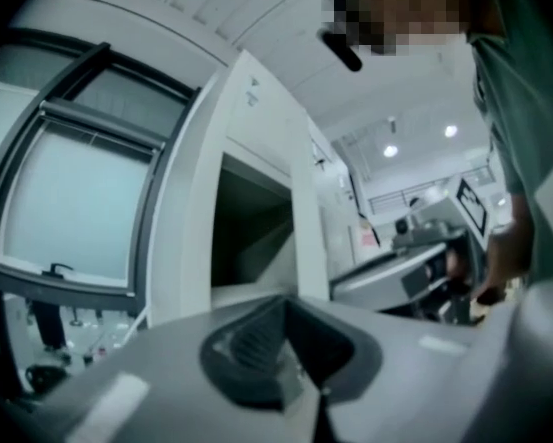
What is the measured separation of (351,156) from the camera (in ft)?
16.473

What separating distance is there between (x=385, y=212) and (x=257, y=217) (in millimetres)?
7264

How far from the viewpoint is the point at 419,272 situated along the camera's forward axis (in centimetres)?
8.1

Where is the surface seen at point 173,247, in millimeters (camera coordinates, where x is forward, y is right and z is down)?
(164, -126, 31)

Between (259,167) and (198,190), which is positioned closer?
(198,190)

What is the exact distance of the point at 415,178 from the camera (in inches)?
198.69

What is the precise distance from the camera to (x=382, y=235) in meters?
5.937

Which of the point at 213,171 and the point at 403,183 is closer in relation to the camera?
the point at 213,171

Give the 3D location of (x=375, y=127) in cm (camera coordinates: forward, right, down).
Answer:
(407.7, 338.7, -328.9)

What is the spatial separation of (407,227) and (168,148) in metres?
1.055

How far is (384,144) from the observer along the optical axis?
15.572 ft

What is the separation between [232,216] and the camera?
1.809 ft

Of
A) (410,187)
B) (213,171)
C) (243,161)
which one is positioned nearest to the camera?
(213,171)

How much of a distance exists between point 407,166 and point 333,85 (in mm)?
6970

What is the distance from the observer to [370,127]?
4099 mm

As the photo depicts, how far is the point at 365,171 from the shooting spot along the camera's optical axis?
6044 mm

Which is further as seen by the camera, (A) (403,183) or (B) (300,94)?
(A) (403,183)

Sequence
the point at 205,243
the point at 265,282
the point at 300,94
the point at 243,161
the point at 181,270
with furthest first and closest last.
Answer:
the point at 300,94, the point at 265,282, the point at 243,161, the point at 205,243, the point at 181,270

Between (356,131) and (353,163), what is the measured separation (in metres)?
1.298

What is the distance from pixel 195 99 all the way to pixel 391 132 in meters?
6.167

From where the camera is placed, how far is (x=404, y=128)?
3966 millimetres

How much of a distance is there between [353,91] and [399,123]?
16.070 ft

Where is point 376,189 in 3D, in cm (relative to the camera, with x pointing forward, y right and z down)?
(618.4, 472.5, -153.4)
